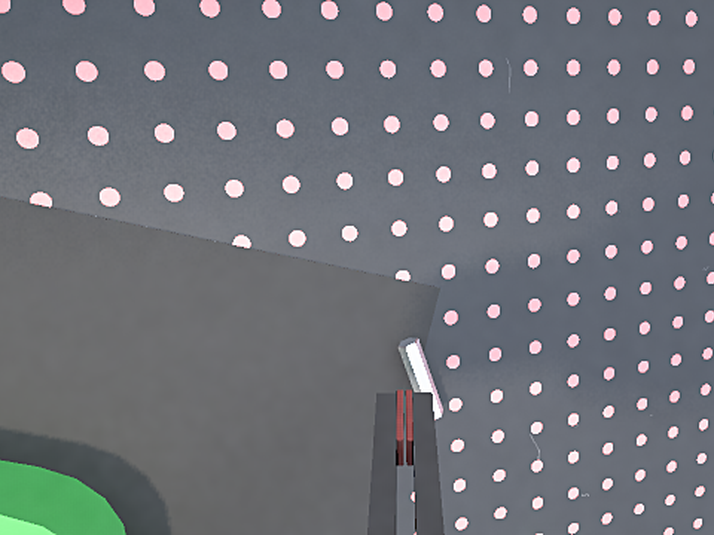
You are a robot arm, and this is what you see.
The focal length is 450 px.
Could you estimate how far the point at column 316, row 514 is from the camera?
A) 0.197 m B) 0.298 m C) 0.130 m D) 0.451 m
A) 0.197 m

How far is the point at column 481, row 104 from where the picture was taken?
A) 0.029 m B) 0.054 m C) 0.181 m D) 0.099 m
C) 0.181 m

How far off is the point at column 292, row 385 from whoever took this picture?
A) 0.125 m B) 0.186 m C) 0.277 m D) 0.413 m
B) 0.186 m

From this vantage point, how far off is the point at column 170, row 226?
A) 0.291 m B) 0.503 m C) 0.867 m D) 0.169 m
D) 0.169 m

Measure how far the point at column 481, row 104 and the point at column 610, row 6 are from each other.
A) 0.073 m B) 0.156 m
A) 0.073 m

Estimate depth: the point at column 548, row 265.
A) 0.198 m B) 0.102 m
A) 0.198 m

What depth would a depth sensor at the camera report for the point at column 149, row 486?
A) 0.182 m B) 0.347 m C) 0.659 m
A) 0.182 m

